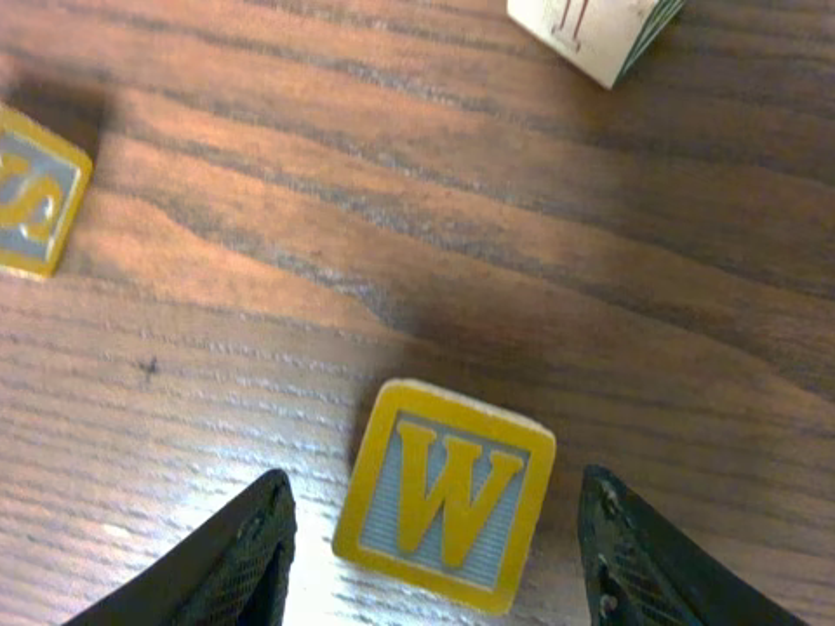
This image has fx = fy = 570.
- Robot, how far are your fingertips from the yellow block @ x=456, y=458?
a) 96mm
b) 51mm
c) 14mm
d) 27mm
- c)
